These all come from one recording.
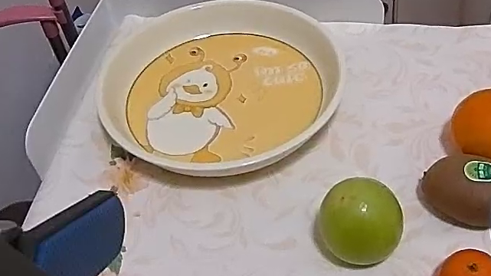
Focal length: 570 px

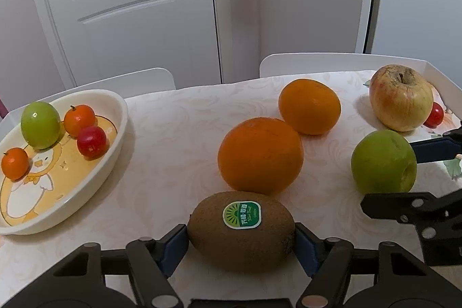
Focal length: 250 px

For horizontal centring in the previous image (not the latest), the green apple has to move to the left.
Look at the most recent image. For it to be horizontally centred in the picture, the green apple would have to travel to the left.
